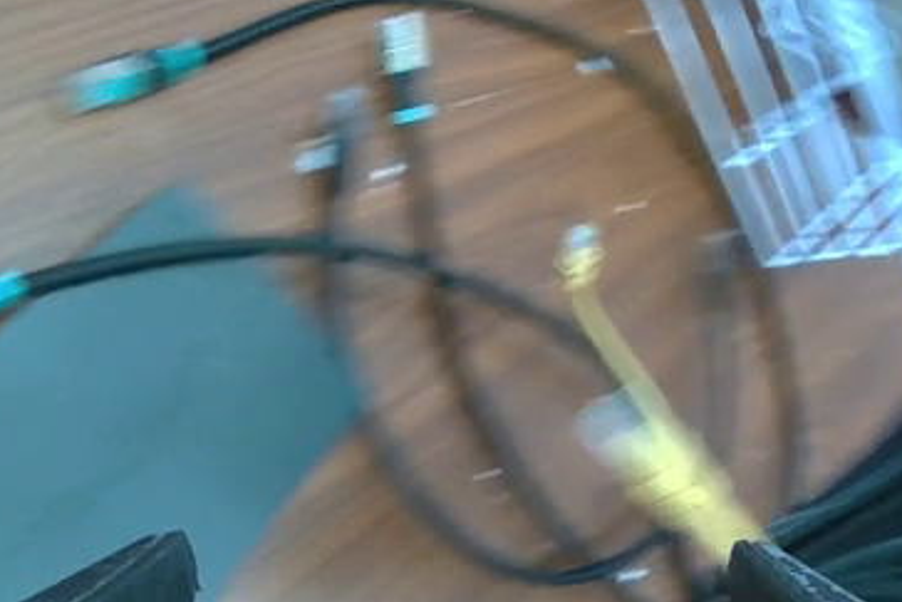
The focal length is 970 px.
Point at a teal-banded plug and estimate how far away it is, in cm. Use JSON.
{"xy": [127, 78], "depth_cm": 32.1}
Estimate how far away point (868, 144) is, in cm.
67.3
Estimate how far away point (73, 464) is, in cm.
27.6
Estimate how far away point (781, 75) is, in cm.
61.1
